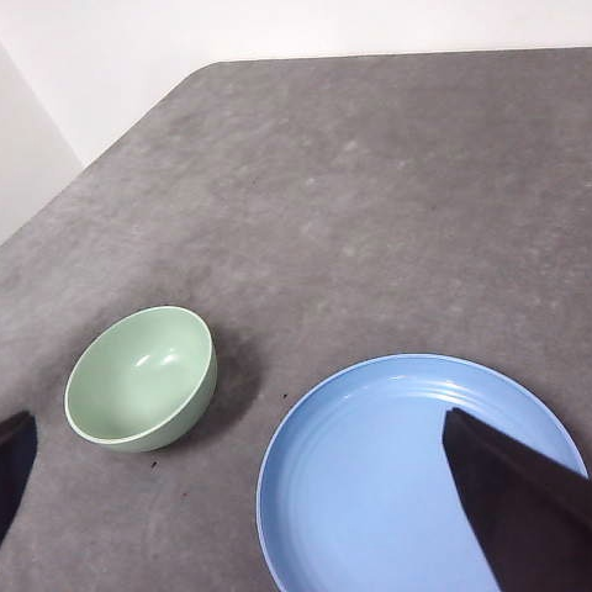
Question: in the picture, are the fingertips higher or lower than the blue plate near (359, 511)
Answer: higher

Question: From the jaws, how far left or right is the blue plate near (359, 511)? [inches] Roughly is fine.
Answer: right by 3

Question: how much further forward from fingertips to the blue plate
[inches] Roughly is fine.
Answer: 7

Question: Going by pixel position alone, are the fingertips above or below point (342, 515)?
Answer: above

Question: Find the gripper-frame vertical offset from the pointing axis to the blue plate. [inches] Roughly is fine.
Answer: down by 8

